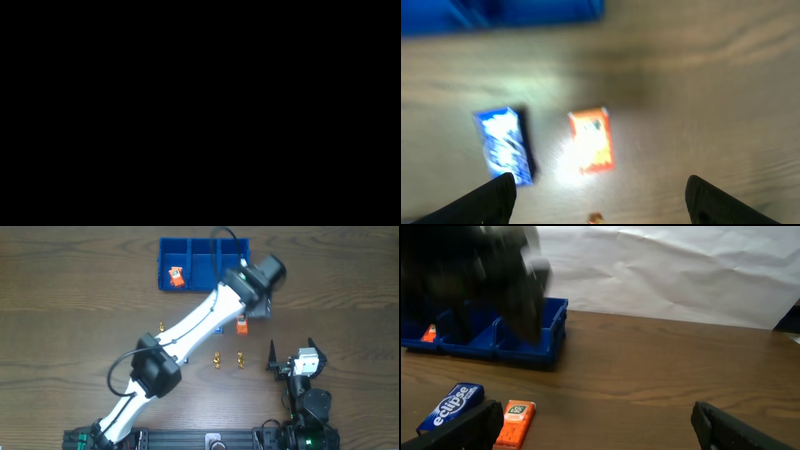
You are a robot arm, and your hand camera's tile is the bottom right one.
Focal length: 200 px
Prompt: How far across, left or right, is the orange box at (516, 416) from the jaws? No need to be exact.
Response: Left 11 centimeters.

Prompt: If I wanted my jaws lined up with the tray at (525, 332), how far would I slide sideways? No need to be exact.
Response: Left 6 centimeters.

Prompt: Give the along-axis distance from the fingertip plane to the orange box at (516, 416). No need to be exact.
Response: Around 11 centimeters.

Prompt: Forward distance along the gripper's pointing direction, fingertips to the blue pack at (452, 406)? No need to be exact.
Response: Around 11 centimeters.

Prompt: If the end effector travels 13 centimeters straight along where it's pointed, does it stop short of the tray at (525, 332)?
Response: No.

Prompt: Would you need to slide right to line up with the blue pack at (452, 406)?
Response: No.

